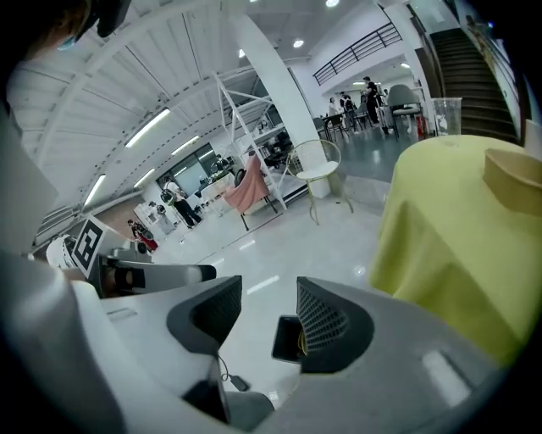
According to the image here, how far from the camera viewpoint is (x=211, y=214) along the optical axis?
143.46 inches

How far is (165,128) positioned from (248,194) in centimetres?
356.7

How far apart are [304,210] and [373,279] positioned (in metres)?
1.32

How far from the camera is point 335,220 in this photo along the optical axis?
3.784 ft

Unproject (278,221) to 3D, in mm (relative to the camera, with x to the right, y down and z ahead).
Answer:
(138, 103, 1648)

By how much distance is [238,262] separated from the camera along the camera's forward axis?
1346 mm

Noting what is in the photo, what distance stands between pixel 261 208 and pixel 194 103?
3.36 m

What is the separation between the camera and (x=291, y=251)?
1.13 meters

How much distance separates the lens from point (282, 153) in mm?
1617

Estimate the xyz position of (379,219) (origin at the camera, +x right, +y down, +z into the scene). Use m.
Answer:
(0.955, 0.053, 0.880)

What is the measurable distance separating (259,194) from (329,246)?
1121 mm

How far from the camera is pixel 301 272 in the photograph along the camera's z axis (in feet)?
2.97

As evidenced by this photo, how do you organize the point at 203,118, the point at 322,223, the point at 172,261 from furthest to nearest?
the point at 203,118
the point at 172,261
the point at 322,223

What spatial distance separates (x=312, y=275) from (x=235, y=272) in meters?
0.79

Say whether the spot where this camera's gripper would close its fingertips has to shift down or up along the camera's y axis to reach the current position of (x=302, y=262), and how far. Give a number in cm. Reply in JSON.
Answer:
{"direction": "down", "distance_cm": 34.1}

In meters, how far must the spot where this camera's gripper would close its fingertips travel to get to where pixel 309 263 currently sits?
0.96

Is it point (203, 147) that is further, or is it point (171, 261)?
point (203, 147)

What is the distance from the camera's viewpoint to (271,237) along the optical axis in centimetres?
143.9

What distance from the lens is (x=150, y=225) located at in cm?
433.4

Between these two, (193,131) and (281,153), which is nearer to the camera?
(281,153)

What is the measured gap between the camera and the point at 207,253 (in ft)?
6.09

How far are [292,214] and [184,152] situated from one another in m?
5.26

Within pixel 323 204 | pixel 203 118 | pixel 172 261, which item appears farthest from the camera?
pixel 203 118

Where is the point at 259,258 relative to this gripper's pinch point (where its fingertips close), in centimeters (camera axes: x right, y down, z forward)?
(-7.4, 39.9, 114.9)

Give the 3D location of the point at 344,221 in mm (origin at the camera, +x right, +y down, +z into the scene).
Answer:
(718, 74, 1088)

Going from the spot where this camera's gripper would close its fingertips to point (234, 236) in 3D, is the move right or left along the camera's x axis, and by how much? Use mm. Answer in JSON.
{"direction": "left", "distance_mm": 503}

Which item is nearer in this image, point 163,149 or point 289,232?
point 289,232
